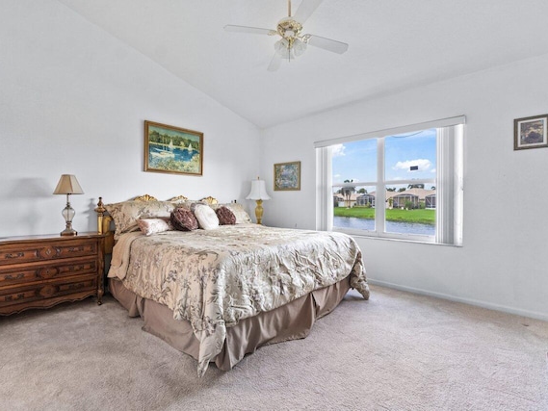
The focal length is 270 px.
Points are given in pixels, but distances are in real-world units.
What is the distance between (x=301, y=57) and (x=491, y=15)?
1692 millimetres

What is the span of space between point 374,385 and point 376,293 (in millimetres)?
1791

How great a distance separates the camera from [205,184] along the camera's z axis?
442 cm

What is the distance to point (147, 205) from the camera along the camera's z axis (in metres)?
3.37

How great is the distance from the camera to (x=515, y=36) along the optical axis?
239 centimetres

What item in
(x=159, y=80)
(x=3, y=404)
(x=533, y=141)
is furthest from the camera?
(x=159, y=80)

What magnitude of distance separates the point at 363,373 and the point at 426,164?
103 inches

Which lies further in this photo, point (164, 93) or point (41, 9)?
point (164, 93)

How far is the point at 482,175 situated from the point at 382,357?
2.19 meters

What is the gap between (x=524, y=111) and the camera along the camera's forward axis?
8.66 ft

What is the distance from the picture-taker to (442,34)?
2482 mm

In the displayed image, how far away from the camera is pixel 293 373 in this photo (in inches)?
69.6

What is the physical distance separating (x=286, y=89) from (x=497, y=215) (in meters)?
2.88

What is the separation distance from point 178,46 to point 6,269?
2933 mm

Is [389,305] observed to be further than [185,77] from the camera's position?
No

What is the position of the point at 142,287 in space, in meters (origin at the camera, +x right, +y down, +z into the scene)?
(-1.18, 0.73, 2.45)

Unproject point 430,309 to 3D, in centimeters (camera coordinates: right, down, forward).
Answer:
(161, 107, 282)

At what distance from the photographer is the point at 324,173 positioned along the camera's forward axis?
4.33 metres

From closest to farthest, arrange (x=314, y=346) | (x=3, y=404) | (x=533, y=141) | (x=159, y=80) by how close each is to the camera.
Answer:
(x=3, y=404)
(x=314, y=346)
(x=533, y=141)
(x=159, y=80)

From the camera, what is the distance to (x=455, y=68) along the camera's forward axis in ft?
9.48

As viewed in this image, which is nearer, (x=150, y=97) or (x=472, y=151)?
(x=472, y=151)

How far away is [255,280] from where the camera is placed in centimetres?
198

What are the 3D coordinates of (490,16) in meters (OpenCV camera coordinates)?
(1.77, -1.54, 2.24)
